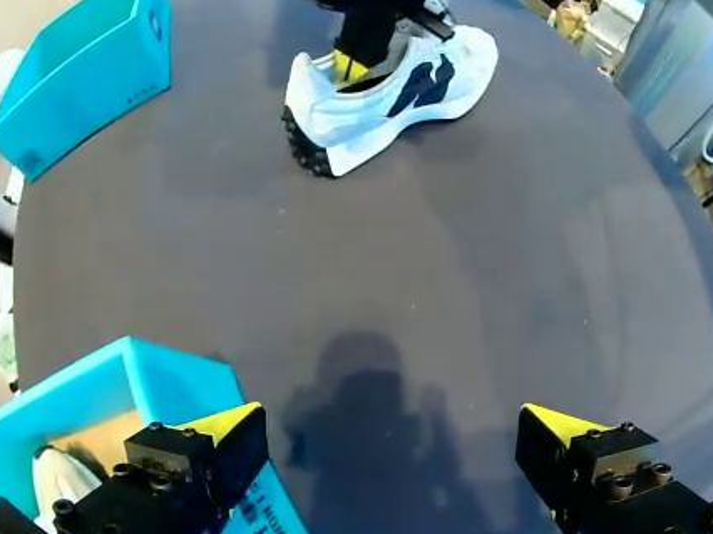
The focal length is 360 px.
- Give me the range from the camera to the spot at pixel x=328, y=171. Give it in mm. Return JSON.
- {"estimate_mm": 344}
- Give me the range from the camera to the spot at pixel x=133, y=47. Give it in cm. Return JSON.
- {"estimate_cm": 33.1}
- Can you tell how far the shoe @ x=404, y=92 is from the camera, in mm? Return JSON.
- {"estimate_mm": 306}
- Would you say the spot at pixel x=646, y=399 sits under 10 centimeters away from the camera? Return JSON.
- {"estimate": false}
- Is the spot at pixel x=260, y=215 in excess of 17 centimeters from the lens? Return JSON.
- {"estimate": true}
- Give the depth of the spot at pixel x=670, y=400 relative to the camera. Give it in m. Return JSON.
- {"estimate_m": 0.250}
